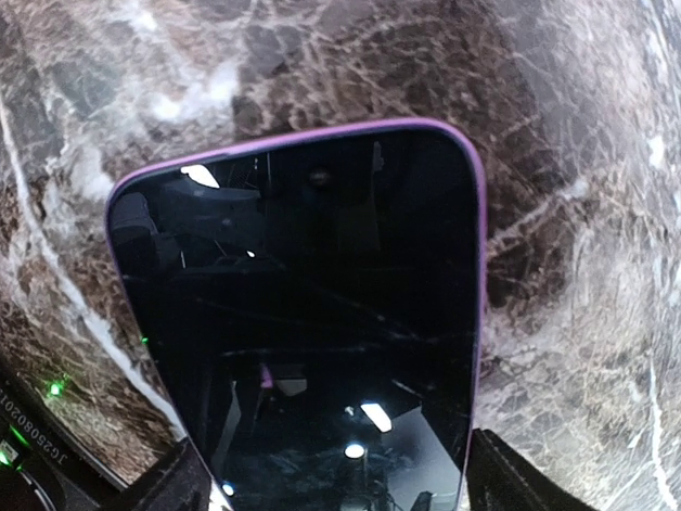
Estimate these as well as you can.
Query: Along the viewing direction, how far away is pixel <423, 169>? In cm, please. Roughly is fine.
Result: The camera is 7 cm from pixel <423, 169>.
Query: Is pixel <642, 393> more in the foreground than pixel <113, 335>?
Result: No
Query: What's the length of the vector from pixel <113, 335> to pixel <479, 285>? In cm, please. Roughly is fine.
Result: Somewhere around 9 cm.
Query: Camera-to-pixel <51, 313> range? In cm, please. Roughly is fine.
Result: Close to 8 cm.
